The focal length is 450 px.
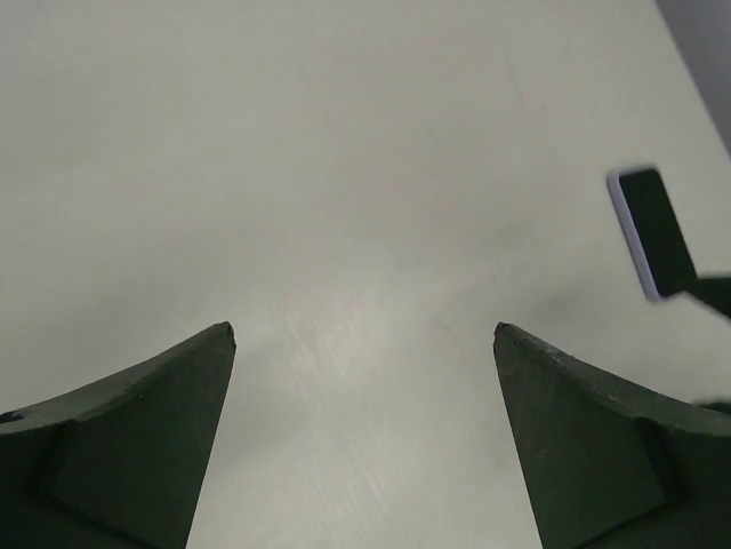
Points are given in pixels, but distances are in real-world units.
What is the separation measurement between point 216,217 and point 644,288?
44.4 cm

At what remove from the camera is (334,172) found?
384mm

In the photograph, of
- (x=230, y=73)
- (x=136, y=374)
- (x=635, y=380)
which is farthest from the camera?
(x=635, y=380)

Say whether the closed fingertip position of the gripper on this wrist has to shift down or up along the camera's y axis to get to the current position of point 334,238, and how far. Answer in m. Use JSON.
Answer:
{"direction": "up", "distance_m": 0.053}

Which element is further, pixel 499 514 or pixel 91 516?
pixel 499 514

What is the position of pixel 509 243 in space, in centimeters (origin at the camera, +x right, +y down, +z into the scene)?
(13.7, -3.7, 43.4)

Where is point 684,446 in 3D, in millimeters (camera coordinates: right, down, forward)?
(43, 22, 60)

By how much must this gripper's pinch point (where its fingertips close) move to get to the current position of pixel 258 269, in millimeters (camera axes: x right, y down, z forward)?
(-83, -27, 197)

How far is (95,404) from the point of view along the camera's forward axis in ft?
0.267

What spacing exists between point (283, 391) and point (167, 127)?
22.1 cm

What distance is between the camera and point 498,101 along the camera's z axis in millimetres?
463

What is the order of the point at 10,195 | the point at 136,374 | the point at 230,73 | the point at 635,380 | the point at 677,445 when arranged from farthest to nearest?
1. the point at 635,380
2. the point at 230,73
3. the point at 10,195
4. the point at 136,374
5. the point at 677,445

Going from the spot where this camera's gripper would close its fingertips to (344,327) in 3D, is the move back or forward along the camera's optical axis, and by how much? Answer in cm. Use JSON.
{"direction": "forward", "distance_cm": 21.2}

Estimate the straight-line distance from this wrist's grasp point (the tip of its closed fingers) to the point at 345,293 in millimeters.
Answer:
219

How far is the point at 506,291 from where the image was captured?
0.422 m

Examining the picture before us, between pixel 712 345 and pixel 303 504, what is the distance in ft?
1.589

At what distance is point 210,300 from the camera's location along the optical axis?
13.02 inches

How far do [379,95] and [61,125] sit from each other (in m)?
0.257

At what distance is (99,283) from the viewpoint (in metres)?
0.308

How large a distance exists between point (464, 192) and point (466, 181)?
13 millimetres

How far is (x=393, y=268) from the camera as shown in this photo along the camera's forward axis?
386 millimetres

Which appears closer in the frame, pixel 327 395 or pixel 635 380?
pixel 327 395

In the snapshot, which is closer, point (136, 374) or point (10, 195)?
point (136, 374)

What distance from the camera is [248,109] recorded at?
0.368 metres

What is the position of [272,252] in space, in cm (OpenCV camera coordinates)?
(-7.6, -2.3, 35.3)

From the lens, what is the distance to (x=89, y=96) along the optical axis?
327 millimetres
